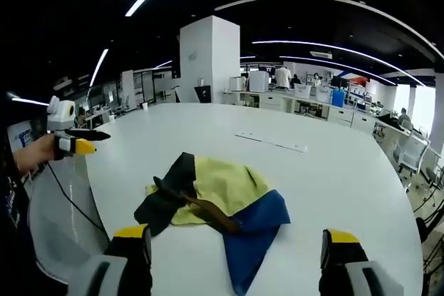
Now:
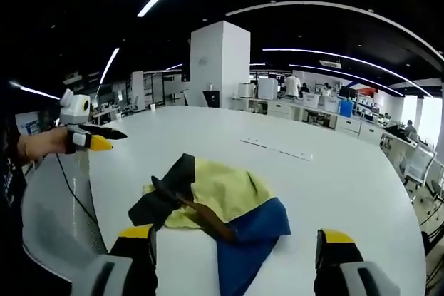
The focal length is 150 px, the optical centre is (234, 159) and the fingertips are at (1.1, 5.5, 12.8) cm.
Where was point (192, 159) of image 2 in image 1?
[192, 157]
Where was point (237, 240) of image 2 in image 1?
[242, 231]
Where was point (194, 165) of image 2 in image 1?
[193, 163]
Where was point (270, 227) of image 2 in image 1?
[271, 217]
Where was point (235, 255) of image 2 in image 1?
[241, 246]
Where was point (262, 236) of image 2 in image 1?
[264, 226]
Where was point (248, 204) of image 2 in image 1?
[249, 197]
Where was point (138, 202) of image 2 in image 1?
[143, 203]
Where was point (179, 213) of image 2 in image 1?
[184, 211]
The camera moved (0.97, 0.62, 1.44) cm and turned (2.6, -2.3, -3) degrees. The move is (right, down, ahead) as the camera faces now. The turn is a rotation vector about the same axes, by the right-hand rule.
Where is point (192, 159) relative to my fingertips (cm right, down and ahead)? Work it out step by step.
In image 1: (192, 157)
Lens distortion: small
Corrected for the turn = (192, 157) rotated by (-2.6, 2.3, 3) degrees = (198, 162)
Shift in x = 198 - 192 = 6 px, too small to triangulate
Depth by eye: about 36.1 cm
Right of the camera: about -10.4 cm
Down from the camera: about 0.0 cm
From the fingertips = (right, down, depth) - fingertips = (-10.4, 0.0, 36.1) - (1.1, 5.5, 12.8) = (-11.5, -5.5, 23.3) cm
Between the fingers? no
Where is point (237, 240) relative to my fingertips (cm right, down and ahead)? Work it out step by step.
In image 1: (242, 231)
Lens distortion: too large to triangulate
Depth by eye: about 19.8 cm
Right of the camera: about 0.4 cm
Down from the camera: about 11.9 cm
From the fingertips = (right, down, depth) - fingertips = (0.4, 11.9, 19.8) - (1.1, 5.5, 12.8) = (-0.7, 6.4, 7.0) cm
Between the fingers? no
